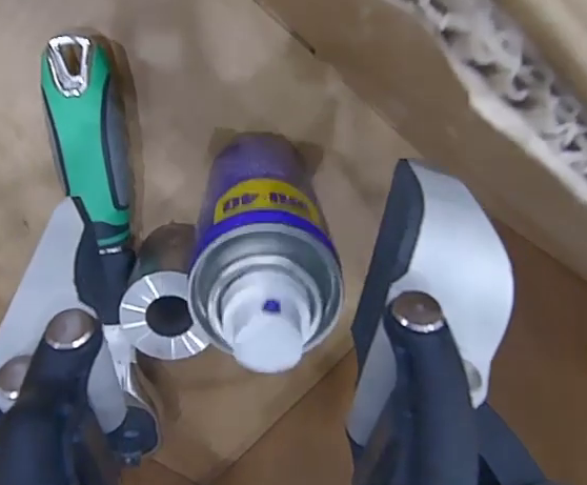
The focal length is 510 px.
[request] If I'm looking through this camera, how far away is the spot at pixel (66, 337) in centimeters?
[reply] ~8.5 cm
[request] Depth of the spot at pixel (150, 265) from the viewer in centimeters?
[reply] ~19.2 cm
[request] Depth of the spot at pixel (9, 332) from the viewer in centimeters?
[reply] ~9.1 cm
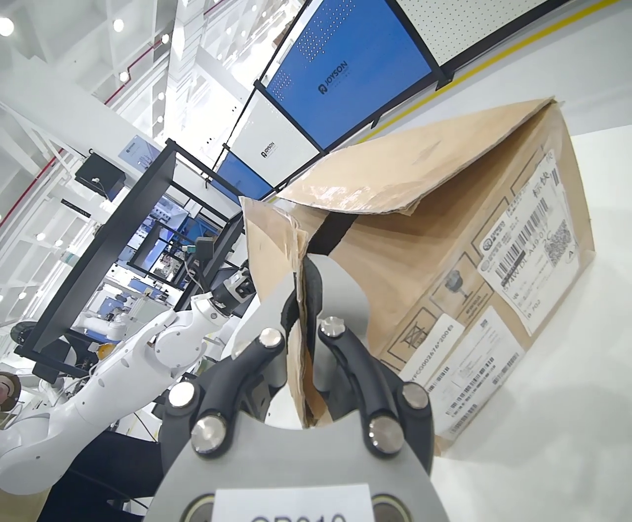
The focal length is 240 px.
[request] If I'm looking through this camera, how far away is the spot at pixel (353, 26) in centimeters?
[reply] ~172.1 cm
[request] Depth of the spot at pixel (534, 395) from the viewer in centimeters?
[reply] ~18.4 cm
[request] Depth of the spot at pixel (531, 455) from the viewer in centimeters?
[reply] ~16.7 cm
